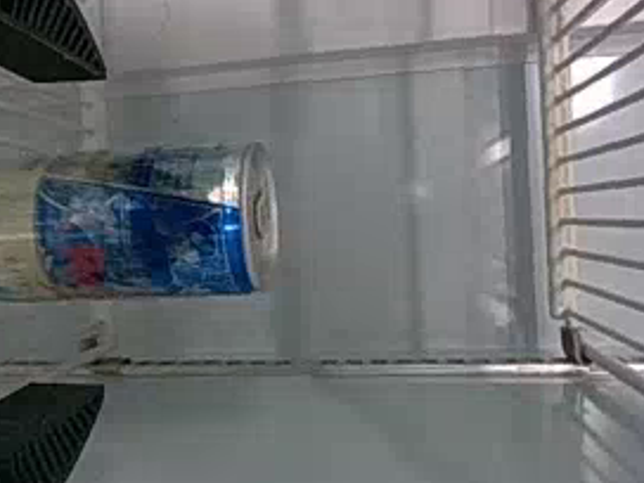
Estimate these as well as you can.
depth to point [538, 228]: 32.0cm
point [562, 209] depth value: 29.2cm
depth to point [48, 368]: 30.7cm
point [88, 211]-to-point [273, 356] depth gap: 17.8cm
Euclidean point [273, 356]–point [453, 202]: 15.0cm
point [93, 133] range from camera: 32.6cm
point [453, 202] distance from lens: 32.3cm
